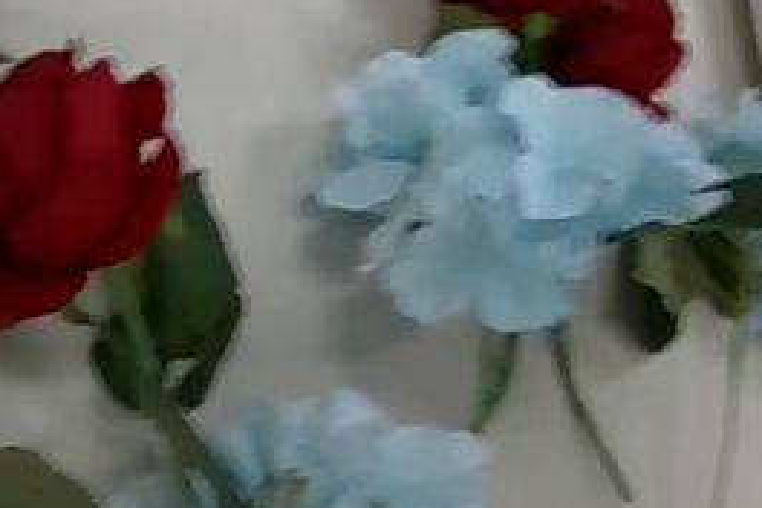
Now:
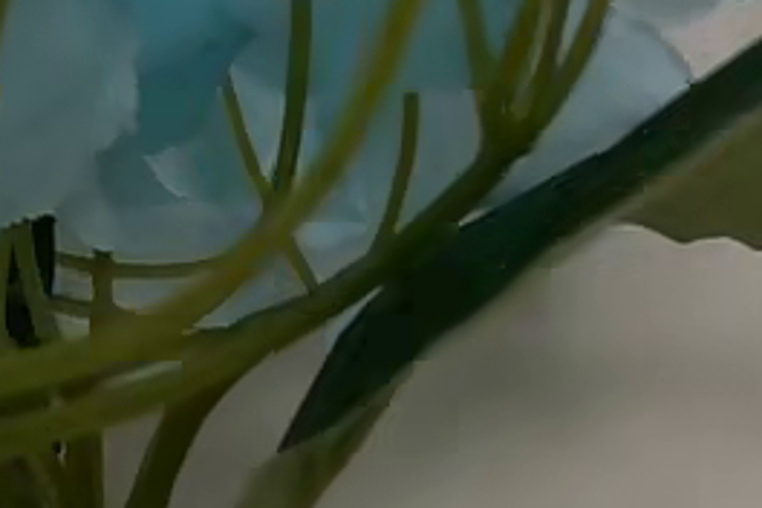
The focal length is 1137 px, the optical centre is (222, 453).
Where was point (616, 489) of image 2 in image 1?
out of view
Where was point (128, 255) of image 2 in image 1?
out of view
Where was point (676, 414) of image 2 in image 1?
out of view
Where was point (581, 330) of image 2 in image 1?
out of view
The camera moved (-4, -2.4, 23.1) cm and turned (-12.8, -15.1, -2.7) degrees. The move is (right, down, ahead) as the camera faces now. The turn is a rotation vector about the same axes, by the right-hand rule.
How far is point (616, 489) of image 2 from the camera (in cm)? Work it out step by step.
In image 1: out of view, so can't triangulate
Depth by eye ≈ 17.0 cm
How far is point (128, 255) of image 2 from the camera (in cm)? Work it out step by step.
In image 1: out of view, so can't triangulate
Depth by eye ≈ 13.7 cm
